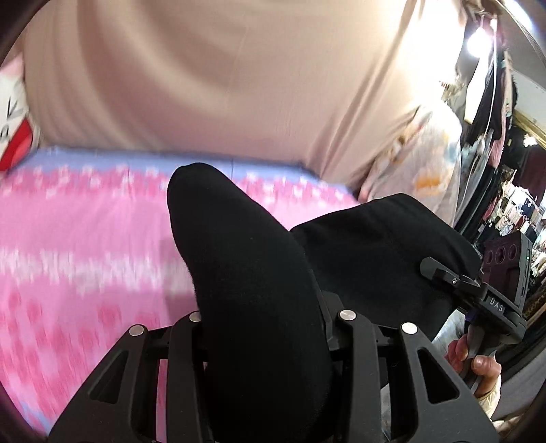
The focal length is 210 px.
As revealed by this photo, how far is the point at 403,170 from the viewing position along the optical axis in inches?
25.21

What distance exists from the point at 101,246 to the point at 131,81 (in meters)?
0.36

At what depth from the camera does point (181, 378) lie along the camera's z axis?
0.04 meters

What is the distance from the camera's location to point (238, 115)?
46.7 centimetres

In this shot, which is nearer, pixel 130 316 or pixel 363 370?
pixel 363 370

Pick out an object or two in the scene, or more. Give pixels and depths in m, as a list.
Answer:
- beige curtain (205,75): 0.367 m
- black pants (246,273): 0.076 m

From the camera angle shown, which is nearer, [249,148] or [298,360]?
[298,360]

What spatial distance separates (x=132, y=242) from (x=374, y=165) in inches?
32.07

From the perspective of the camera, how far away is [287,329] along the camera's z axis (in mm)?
61

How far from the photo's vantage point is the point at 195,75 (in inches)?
14.16

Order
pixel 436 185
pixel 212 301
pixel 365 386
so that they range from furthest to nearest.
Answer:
pixel 436 185
pixel 212 301
pixel 365 386

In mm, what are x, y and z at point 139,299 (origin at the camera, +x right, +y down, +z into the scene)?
(-181, 106, 233)

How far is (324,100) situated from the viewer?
0.50 m

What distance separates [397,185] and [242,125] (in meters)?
0.57

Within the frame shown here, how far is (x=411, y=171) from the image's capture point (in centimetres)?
62.1

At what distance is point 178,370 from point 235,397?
0.063ft

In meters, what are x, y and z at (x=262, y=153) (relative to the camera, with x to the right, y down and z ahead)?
(-0.029, -0.212, 0.618)

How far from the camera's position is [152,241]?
1.045 ft
